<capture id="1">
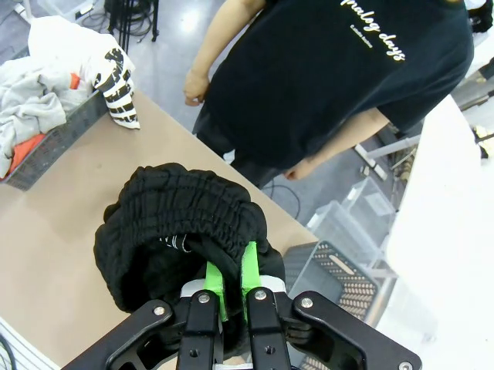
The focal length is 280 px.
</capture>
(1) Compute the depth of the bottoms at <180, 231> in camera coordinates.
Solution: 129mm.
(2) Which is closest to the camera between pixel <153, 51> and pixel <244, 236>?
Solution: Pixel <244, 236>.
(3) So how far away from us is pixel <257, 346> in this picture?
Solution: 77mm.
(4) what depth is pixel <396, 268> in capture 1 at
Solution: 797mm.
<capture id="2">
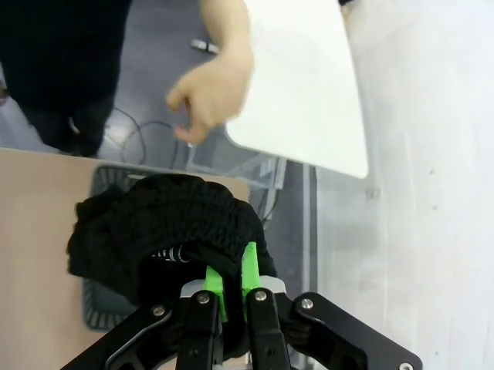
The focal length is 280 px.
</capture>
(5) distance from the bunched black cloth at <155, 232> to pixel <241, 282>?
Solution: 47mm.
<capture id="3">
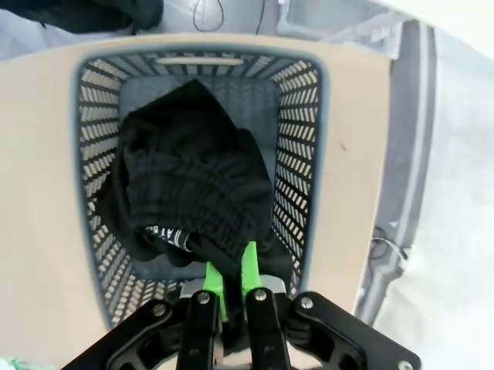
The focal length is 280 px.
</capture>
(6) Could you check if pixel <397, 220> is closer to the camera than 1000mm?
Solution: No.
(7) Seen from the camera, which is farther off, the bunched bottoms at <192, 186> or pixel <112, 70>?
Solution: Pixel <112, 70>.
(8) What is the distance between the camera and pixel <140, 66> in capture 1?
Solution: 1502mm.
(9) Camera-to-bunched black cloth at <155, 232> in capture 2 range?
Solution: 127mm.
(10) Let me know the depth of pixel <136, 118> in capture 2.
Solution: 1510mm.
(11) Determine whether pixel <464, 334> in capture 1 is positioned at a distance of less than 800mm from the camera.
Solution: No.
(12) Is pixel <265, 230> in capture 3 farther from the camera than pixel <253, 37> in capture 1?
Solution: No.
